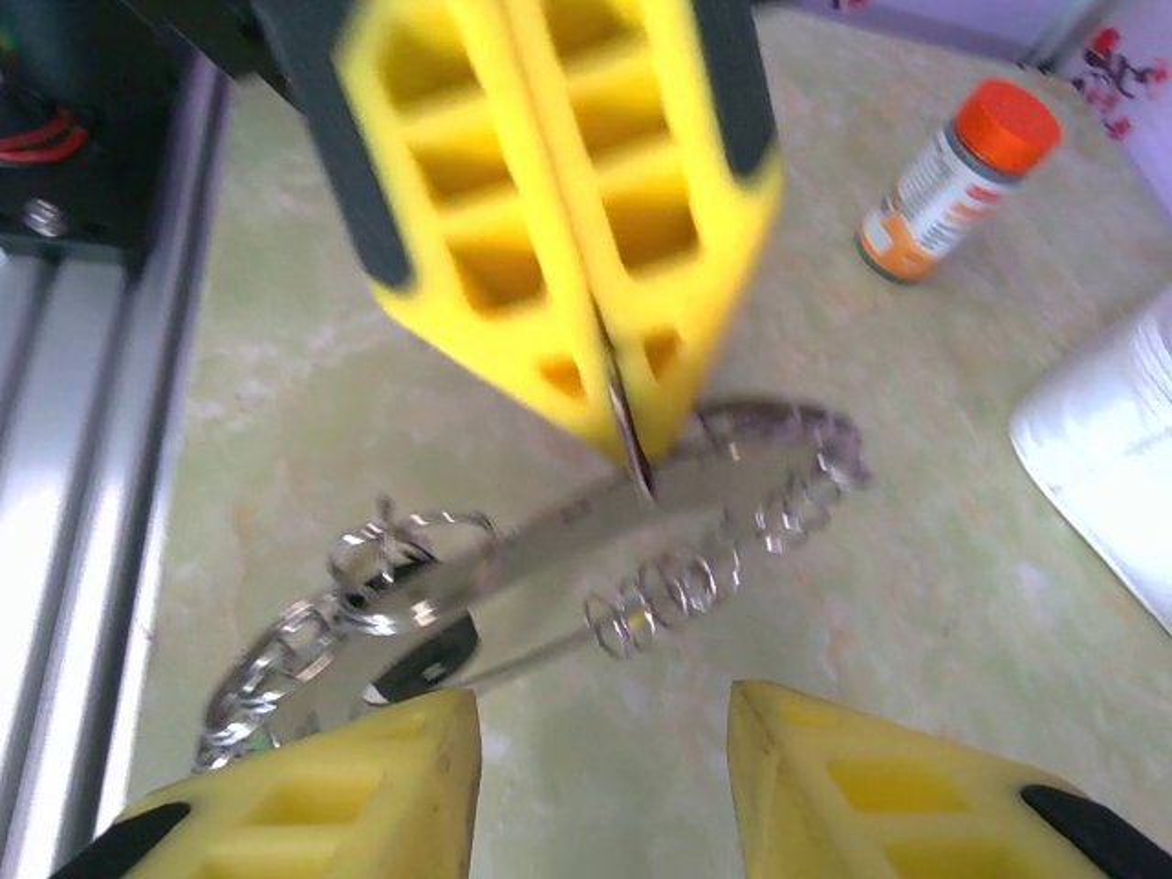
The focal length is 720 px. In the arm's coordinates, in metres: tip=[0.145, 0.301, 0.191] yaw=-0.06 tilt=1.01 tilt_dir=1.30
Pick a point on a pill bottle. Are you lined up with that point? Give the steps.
Pill bottle: at (1002, 132)
Spot straight below the gripper: (444, 814)
Gap right in the picture: about 0.238 m
Gap up in the picture: about 0.298 m
Picture right, in the arm's axes = (cos(yaw), sin(yaw)) = (cos(-0.06), sin(-0.06)) = (0.998, -0.060)
Picture up, in the arm's axes = (-sin(yaw), cos(yaw)) = (0.060, 0.998)
Move = gap right * picture right + gap up * picture up = 0.238 * (0.998, -0.060) + 0.298 * (0.060, 0.998) = (0.255, 0.283) m
New position = tip + move = (0.145, 0.301) + (0.255, 0.283) = (0.400, 0.584) m
Distance to move = sqrt(0.255^2 + 0.283^2) = 0.381 m
Lined up (within 0.02 m)? 0.381 >= 0.02, so no
